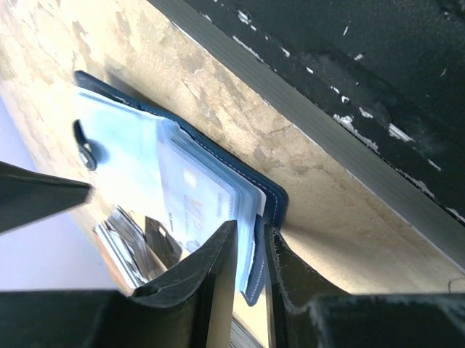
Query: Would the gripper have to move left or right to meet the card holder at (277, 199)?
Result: Right.
